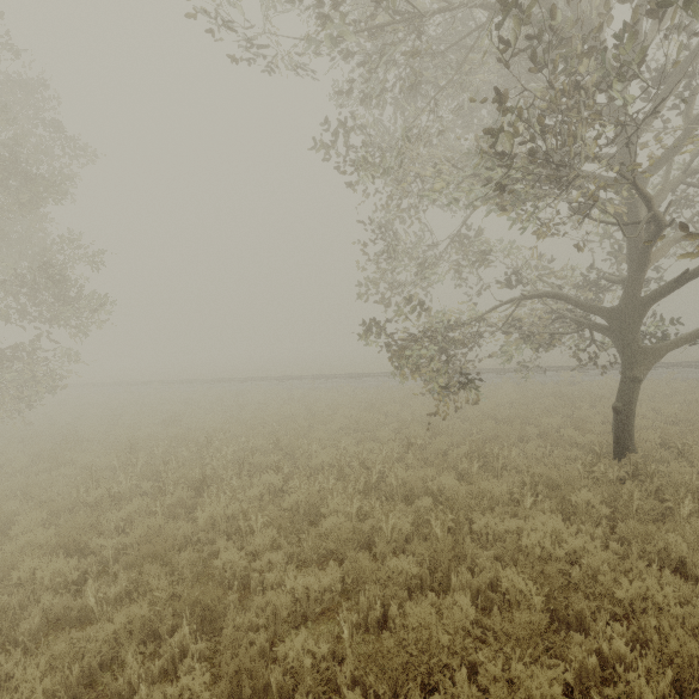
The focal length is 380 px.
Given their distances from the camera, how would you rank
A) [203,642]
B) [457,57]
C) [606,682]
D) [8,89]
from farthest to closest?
[8,89]
[457,57]
[203,642]
[606,682]

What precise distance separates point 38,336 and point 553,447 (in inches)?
719

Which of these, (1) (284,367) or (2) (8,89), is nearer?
(2) (8,89)

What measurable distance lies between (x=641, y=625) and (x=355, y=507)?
13.3 feet

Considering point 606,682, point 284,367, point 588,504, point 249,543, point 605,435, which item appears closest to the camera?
point 606,682

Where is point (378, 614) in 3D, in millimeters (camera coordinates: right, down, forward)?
(342, 3196, 4535)

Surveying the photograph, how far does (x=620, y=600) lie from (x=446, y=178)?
7380mm

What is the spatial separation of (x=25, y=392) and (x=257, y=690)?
47.6 ft

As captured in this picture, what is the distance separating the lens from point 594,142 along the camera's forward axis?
4.36 metres

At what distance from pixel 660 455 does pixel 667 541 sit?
4472 mm

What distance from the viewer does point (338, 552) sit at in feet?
19.2

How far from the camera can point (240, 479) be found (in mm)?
8334

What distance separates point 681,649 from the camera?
351cm

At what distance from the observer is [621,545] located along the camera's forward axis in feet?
19.9

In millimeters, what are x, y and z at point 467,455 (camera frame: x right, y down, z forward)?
(2756, 2497, 8919)

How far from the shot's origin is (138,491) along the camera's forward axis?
8.60m

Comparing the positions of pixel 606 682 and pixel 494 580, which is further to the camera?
pixel 494 580

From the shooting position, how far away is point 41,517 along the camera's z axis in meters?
7.07

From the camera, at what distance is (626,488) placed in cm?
659

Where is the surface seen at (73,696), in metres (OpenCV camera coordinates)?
(-2.83, 3.55, 3.80)

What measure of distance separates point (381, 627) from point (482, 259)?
994 centimetres

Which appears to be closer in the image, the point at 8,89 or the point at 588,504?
the point at 588,504

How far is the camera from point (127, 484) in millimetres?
8594
